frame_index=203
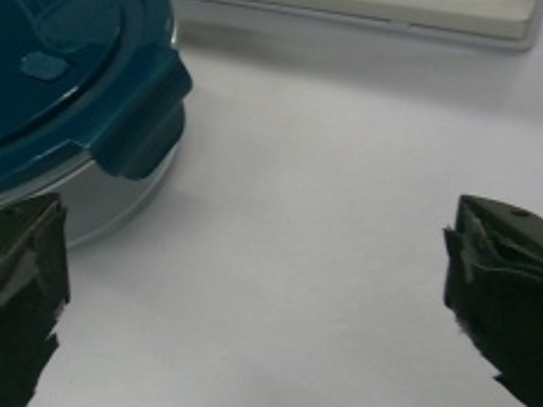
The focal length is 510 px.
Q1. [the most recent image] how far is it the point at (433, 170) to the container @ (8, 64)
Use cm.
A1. 17.6 centimeters.

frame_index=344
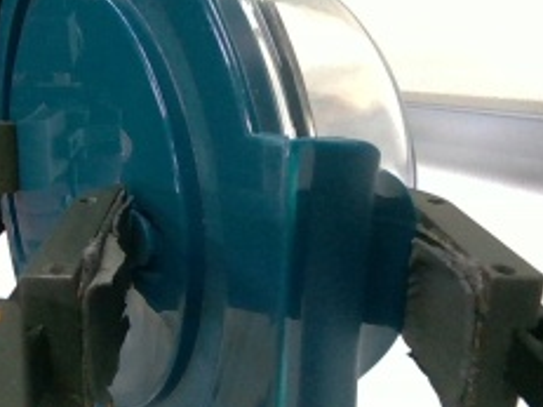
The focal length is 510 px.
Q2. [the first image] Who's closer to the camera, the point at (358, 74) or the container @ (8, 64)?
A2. The container @ (8, 64).

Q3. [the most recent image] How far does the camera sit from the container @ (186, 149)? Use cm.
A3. 8.0 centimeters.

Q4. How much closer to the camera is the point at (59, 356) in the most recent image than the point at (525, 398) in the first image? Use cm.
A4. 2.1 centimeters.

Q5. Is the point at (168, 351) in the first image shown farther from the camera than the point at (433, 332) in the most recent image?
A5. Yes.

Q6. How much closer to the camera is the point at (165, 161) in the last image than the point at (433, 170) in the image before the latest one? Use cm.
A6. 13.2 centimeters.

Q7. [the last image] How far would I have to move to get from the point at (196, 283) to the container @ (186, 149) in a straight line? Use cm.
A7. 2.2 centimeters.

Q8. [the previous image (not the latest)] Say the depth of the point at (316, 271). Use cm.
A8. 19.7 centimeters.

